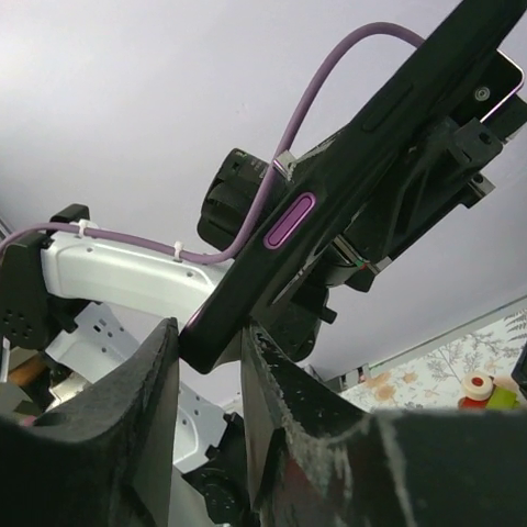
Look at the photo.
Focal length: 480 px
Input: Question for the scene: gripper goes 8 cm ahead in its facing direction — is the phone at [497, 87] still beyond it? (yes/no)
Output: yes
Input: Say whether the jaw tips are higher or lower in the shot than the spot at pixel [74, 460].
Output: higher
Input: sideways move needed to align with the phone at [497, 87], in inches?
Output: right by 6.4 in
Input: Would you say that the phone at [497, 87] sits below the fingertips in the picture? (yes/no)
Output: no
